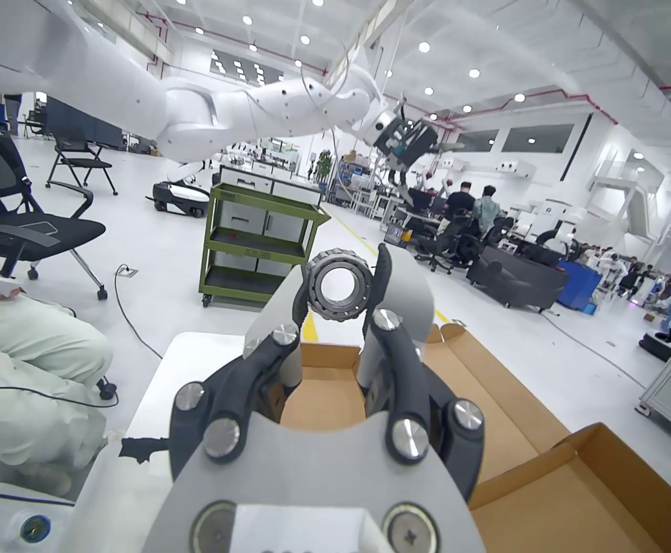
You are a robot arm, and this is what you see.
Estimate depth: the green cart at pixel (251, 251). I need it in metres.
From the viewpoint of this photo, the green cart at pixel (251, 251) is 1.50 m away.

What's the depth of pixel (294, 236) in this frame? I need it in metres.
Seen from the camera, pixel (294, 236) lies at a depth of 1.80 m.

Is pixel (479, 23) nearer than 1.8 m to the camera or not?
no

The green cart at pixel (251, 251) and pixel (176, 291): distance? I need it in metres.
The distance separating the green cart at pixel (251, 251) and pixel (176, 291) is roughly 0.62 m.

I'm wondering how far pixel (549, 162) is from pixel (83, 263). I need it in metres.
The Euclidean distance from pixel (83, 263) to pixel (549, 162) measures 7.13 m.

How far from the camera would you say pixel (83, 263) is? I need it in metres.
Pixel (83, 263) lies at roughly 1.29 m from the camera.

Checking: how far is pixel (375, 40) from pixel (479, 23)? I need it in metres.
The direct distance between pixel (375, 40) and pixel (479, 23) works out to 1.53 m.

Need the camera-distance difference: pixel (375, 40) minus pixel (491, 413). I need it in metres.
With pixel (491, 413) set to zero depth, pixel (375, 40) sits at 3.40 m.

